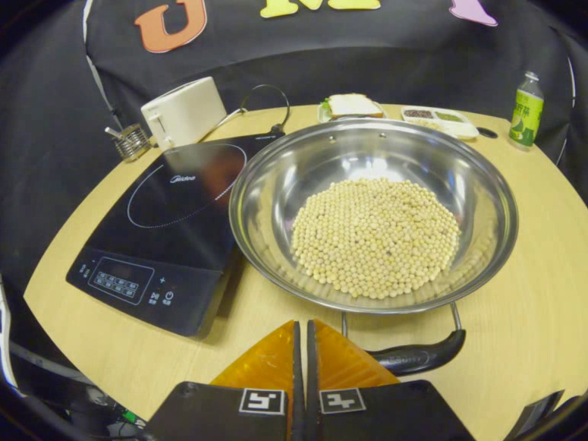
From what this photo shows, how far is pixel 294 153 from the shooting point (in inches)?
11.75

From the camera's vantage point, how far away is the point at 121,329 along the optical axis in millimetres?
210

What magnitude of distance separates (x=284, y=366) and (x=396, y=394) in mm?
52

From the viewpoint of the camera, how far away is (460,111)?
1.588ft

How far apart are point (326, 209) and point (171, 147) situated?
1.494ft

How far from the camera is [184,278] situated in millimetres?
197

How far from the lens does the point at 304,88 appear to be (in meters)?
0.662

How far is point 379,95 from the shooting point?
2.076 feet

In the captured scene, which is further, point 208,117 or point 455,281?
point 208,117

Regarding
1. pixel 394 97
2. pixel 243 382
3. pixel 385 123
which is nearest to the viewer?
pixel 243 382

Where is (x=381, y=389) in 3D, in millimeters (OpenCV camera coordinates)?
(31, 68, 62)

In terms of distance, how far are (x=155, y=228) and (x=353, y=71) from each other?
2.322 ft

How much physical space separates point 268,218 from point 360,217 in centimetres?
10.1

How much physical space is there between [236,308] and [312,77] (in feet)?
2.408

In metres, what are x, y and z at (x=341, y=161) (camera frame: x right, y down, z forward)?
(0.062, -0.090, 0.310)

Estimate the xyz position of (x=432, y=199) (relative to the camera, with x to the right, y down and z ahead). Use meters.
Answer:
(0.165, -0.030, 0.256)

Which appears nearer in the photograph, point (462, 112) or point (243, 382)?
point (243, 382)

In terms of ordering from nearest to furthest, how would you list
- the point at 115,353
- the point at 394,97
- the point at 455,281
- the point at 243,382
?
the point at 243,382 < the point at 455,281 < the point at 115,353 < the point at 394,97

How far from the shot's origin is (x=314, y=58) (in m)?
0.579

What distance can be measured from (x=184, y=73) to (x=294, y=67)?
1.257 ft

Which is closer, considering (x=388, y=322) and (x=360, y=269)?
(x=388, y=322)

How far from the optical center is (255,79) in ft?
2.149

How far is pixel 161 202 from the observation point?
29.2 cm
